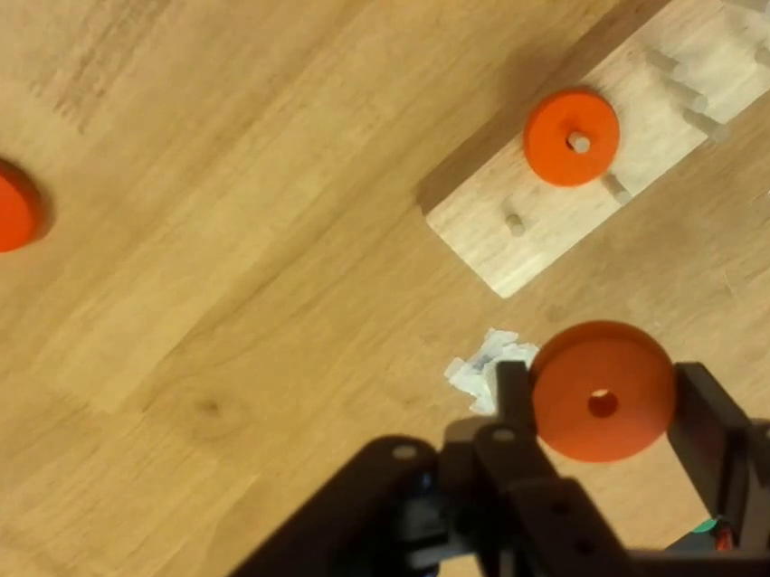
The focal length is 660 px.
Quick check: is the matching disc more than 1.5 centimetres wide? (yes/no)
Yes.
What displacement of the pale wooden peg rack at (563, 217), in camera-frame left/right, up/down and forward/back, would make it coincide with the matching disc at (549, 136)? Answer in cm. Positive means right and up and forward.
(-0.9, 2.6, -2.9)
